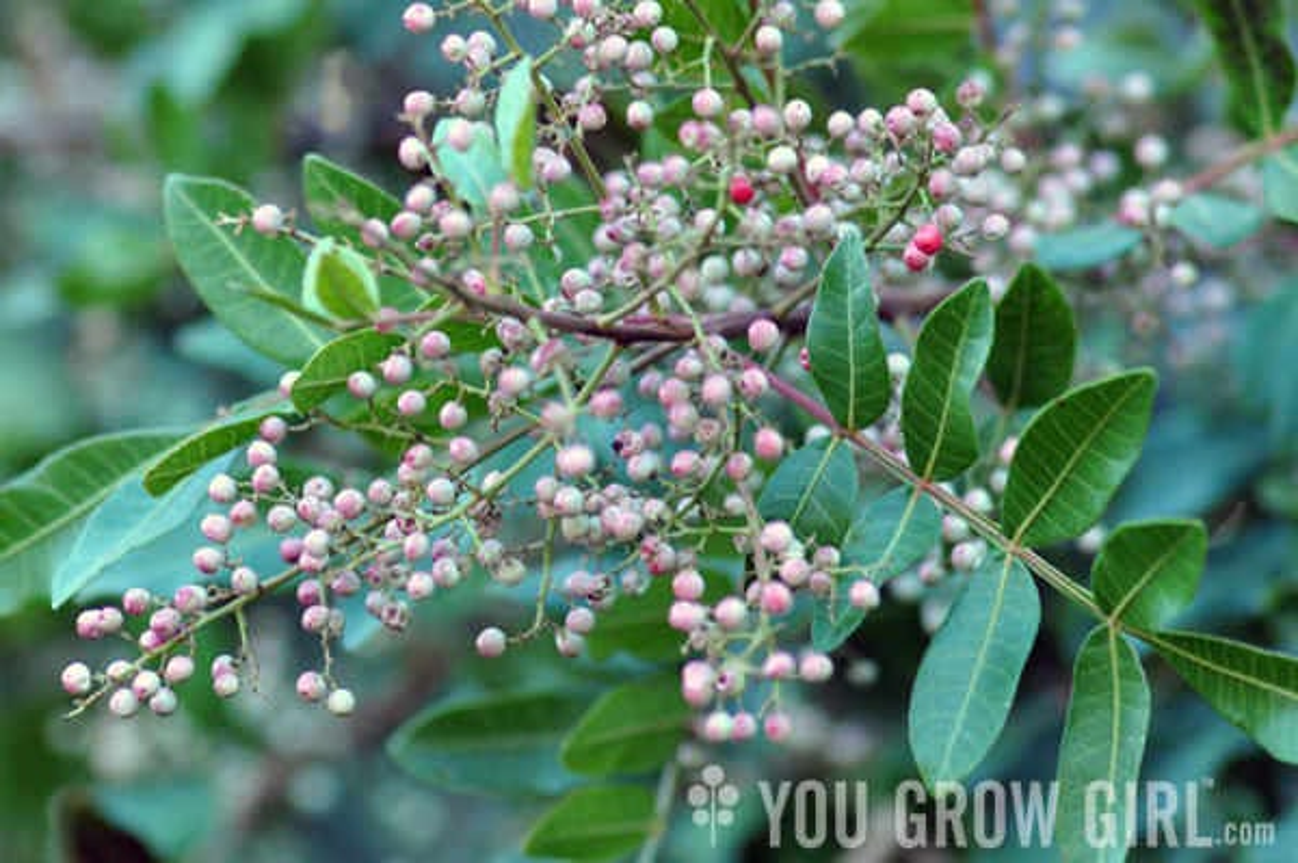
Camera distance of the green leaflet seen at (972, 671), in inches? 14 inches.
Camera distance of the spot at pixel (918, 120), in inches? 14 inches.
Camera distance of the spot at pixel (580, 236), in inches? 17 inches.
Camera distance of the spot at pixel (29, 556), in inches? 16 inches.
